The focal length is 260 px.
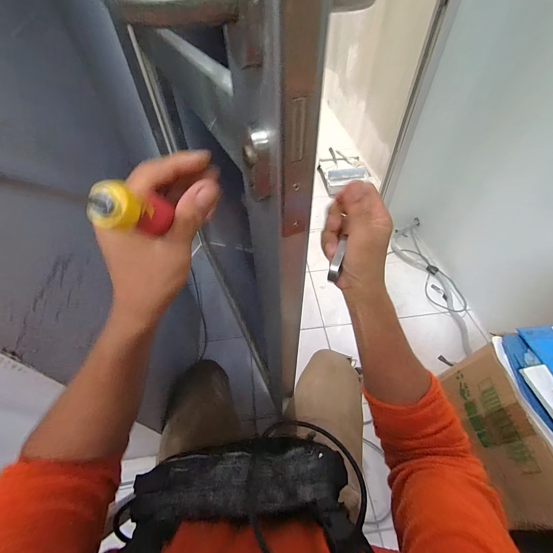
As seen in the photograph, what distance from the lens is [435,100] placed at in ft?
3.723

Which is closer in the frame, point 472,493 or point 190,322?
point 472,493

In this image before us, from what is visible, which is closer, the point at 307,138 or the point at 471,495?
the point at 307,138

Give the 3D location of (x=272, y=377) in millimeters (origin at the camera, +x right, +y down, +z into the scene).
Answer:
(-14, 352, 911)

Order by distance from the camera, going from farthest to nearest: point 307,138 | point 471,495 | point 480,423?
point 480,423, point 471,495, point 307,138

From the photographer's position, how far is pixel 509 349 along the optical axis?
1.596ft

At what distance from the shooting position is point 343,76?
2.050 metres

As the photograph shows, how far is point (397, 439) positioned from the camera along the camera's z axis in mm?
312

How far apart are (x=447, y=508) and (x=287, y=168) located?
1.130 feet

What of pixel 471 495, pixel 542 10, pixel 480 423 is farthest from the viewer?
pixel 542 10

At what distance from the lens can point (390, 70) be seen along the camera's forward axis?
1540mm

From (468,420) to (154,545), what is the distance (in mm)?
584

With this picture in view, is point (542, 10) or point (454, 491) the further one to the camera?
point (542, 10)

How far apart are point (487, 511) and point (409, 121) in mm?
1220

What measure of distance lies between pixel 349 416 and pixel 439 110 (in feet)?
4.189

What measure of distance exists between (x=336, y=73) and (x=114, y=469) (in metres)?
2.868

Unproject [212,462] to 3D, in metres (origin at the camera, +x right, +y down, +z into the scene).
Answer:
(-0.073, 0.212, 0.300)

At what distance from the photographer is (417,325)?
102.2 centimetres

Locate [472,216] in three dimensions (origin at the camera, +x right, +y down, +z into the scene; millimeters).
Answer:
(763, -235, 1022)

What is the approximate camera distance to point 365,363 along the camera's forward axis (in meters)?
0.337

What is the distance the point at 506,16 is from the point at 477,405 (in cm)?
123.5

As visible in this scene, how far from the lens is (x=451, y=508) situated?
25.0 cm

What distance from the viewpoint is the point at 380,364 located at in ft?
1.059
